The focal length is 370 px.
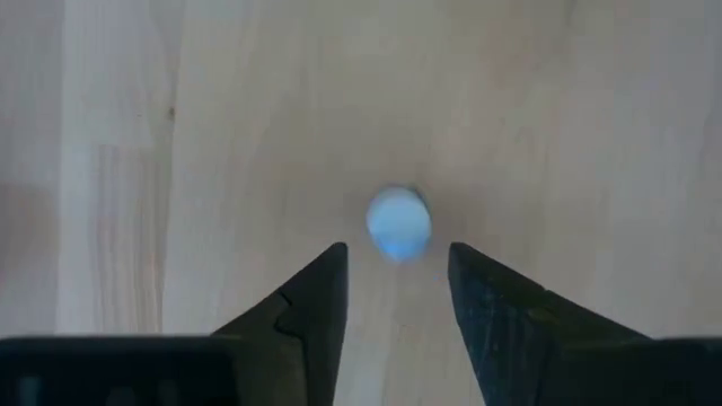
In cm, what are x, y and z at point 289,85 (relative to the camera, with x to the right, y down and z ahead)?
(-2.5, -4.2, 13.3)

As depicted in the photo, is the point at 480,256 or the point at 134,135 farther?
the point at 134,135

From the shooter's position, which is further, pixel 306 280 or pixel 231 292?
pixel 231 292

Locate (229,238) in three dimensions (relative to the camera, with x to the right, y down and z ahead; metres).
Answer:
(-0.050, 0.015, 0.142)

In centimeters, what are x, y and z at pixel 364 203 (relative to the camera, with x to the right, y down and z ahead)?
(0.2, 0.1, 13.6)

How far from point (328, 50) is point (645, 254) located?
5.32 inches

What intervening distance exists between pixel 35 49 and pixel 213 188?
0.291ft

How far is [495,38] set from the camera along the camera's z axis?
0.125 metres

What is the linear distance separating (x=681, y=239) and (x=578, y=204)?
0.038m

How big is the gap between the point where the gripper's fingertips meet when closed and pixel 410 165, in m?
0.040

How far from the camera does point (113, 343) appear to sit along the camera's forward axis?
0.115 feet

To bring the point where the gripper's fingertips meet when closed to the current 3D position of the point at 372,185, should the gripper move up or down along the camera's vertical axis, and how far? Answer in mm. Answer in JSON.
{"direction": "up", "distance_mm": 24}

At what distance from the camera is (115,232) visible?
0.481 ft

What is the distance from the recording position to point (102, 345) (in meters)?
0.034

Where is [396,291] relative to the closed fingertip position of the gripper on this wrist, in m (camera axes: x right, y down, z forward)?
(0.004, 0.016, 0.030)

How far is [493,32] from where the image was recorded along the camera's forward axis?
0.125 m

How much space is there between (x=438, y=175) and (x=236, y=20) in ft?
0.304

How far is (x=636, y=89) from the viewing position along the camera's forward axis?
0.404 feet

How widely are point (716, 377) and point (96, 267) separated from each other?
0.183 meters

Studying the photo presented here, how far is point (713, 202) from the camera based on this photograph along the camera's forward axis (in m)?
0.125

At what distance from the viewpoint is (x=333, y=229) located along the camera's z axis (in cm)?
13.8

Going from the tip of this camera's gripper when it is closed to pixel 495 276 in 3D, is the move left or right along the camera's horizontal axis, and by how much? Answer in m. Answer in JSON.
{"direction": "right", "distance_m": 0.020}

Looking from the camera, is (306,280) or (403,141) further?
(403,141)

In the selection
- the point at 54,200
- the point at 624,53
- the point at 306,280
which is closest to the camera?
the point at 306,280

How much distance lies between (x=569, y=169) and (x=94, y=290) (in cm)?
19.2

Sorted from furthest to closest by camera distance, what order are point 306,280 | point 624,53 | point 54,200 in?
1. point 54,200
2. point 624,53
3. point 306,280

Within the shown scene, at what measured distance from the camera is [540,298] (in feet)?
0.230
